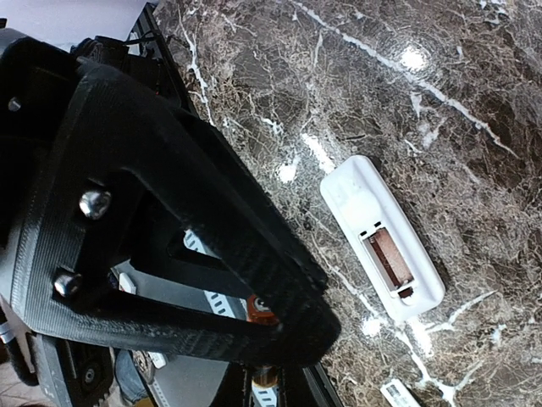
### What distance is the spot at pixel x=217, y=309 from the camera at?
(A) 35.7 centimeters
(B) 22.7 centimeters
(A)

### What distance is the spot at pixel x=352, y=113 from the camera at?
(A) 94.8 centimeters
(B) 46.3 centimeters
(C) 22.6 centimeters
(C)

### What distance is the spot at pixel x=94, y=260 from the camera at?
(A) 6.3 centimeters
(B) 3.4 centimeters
(A)

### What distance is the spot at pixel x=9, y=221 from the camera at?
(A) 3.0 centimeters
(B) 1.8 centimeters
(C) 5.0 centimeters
(C)

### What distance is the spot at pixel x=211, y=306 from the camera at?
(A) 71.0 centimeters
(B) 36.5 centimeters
(B)

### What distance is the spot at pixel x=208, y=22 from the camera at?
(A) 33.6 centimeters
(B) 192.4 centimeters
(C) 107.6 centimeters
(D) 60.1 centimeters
(A)

